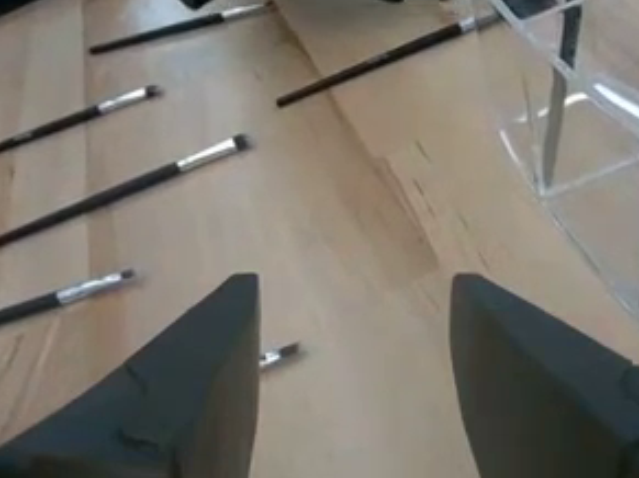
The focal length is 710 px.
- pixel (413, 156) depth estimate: 0.31 metres
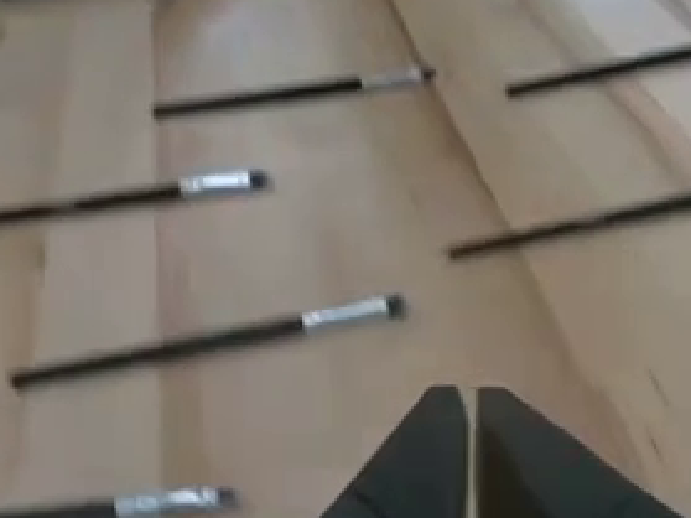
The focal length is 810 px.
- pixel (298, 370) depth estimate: 0.28 metres
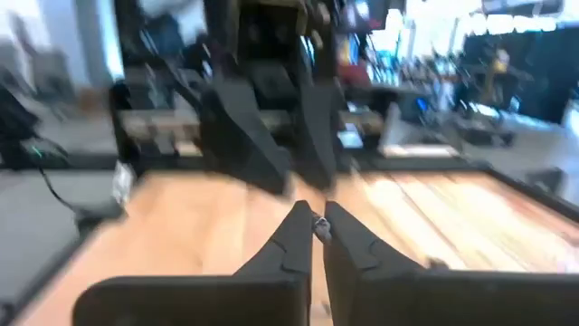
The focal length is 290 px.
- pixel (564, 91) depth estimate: 3.65 metres
